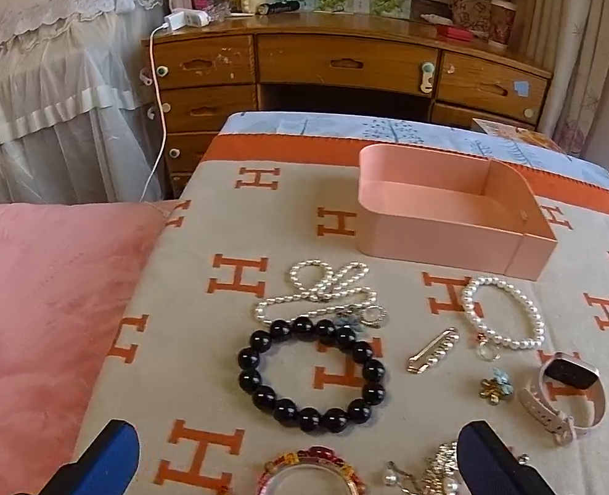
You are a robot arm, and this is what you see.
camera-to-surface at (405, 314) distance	10.8 inches.
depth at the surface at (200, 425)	8.2 inches.
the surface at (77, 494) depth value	2.4 inches.
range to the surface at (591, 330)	10.3 inches.
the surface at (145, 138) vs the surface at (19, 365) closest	The surface at (19, 365).
